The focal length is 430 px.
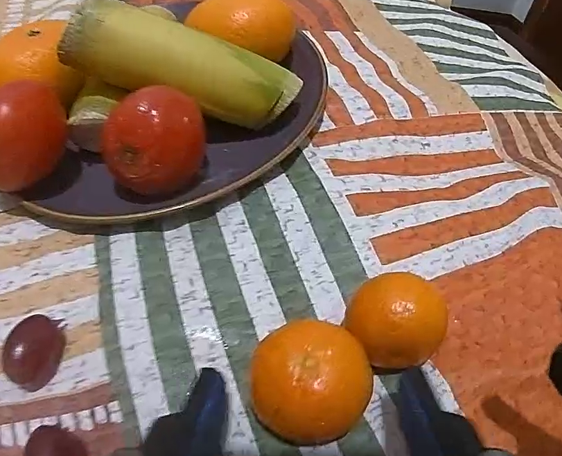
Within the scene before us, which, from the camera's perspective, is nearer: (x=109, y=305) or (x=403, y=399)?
(x=403, y=399)

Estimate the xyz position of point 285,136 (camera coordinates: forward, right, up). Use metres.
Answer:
(0.195, 0.002, 0.043)

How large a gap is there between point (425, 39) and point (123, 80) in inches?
9.10

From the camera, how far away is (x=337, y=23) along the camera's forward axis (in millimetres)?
294

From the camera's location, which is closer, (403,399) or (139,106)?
(403,399)

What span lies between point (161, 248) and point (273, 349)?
0.236ft

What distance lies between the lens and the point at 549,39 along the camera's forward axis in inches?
63.34

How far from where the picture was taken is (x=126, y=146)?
6.22 inches

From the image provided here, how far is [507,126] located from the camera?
238 millimetres

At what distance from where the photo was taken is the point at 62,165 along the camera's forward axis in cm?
19.1

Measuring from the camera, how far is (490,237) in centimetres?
17.4

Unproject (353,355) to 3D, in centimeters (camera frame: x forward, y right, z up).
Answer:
(11.6, 2.0, -3.6)

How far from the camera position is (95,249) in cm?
16.4

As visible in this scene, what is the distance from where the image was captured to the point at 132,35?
0.540ft

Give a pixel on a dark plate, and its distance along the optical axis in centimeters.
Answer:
(292, 114), 20.7 centimeters

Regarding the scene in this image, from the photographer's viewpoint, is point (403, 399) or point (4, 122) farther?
point (4, 122)

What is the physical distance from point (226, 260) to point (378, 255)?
0.195 feet

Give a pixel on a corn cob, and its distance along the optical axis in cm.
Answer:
[181, 63], 17.4 cm

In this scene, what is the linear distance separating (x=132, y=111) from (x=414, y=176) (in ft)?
0.436
